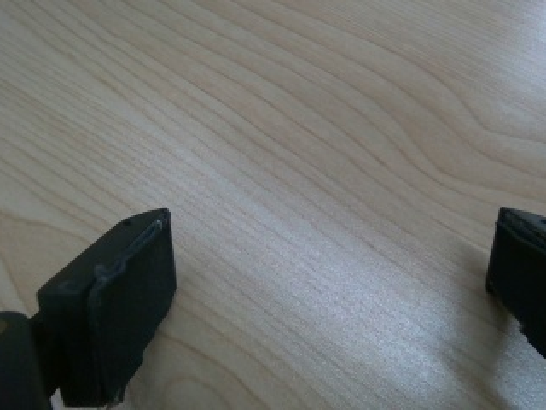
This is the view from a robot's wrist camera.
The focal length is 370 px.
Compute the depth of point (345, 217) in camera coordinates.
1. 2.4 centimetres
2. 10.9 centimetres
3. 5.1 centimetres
2
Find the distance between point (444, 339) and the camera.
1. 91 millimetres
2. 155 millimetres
1
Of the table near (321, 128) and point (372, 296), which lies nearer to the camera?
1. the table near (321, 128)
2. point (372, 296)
2
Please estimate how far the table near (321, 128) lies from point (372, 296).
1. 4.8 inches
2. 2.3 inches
2
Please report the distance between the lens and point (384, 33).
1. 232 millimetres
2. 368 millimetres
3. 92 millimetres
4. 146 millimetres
4
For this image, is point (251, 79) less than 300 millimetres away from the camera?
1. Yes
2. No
1
